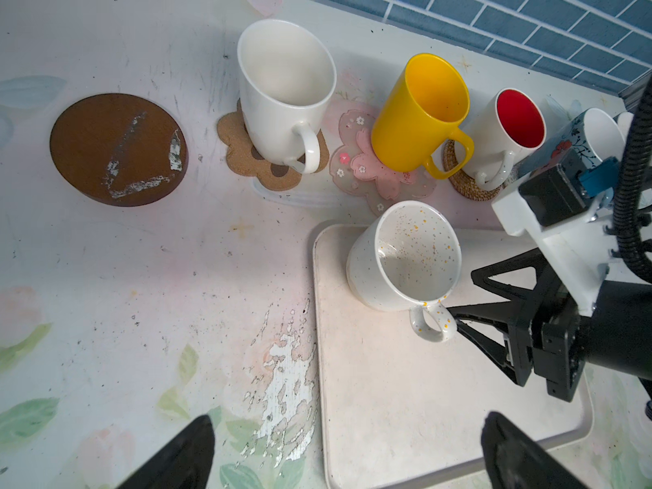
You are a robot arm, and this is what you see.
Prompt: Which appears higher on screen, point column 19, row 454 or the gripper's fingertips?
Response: the gripper's fingertips

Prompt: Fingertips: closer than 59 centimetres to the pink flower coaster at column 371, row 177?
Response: yes

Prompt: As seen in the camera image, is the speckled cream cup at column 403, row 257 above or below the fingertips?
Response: above

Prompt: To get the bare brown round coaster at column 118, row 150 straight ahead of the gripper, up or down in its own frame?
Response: up

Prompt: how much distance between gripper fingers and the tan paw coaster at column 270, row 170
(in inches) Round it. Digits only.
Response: 11

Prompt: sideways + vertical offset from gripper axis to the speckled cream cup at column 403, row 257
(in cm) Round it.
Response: right: 7, down: 6

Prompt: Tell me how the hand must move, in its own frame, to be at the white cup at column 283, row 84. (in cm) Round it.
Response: left: 7, up: 11, forward: 27

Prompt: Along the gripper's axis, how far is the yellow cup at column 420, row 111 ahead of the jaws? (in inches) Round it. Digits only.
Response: 10

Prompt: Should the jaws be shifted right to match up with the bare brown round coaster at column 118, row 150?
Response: no

